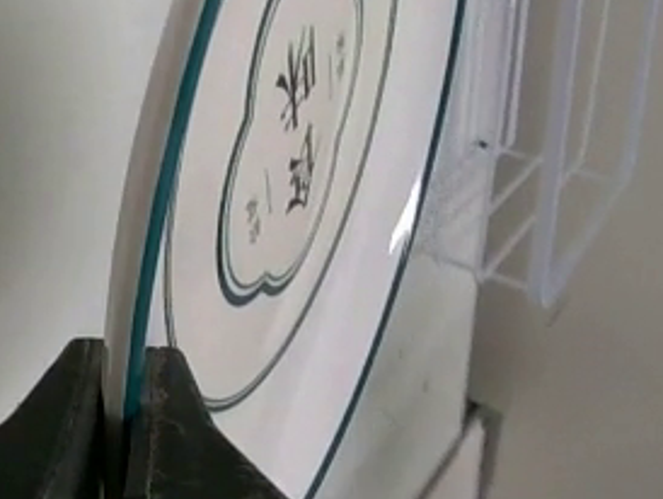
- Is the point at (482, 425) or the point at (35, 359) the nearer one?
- the point at (35, 359)
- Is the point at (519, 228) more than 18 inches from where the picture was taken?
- yes
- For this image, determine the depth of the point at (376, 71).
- 8.7 inches
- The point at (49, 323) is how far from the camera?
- 13.2 inches
